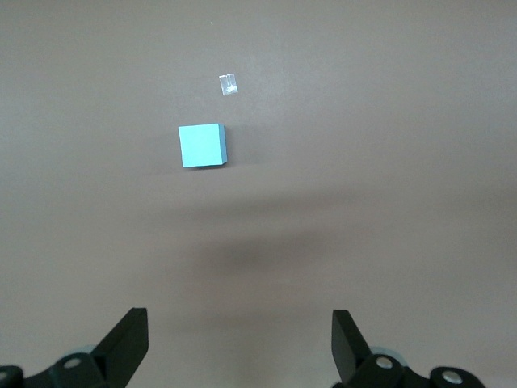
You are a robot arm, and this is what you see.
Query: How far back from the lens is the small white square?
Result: ~48.8 centimetres
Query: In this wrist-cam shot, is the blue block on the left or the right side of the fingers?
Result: left
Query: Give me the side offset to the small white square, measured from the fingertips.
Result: left: 4.0 centimetres
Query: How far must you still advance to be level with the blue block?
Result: ~30.7 centimetres
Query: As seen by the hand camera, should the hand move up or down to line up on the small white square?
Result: up
